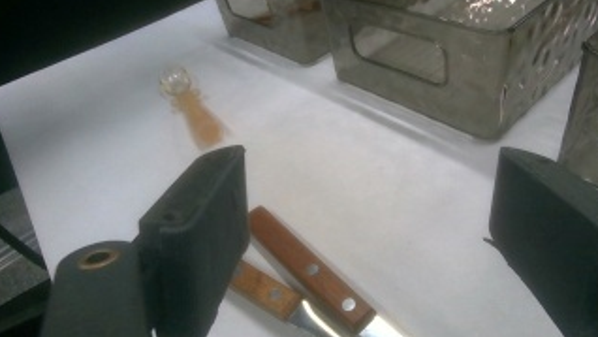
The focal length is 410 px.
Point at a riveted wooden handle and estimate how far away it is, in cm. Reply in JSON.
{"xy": [348, 307], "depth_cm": 17.5}
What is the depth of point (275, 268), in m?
0.213
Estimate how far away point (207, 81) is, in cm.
38.9
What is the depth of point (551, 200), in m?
0.079
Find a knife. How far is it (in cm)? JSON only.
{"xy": [369, 322], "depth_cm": 17.1}
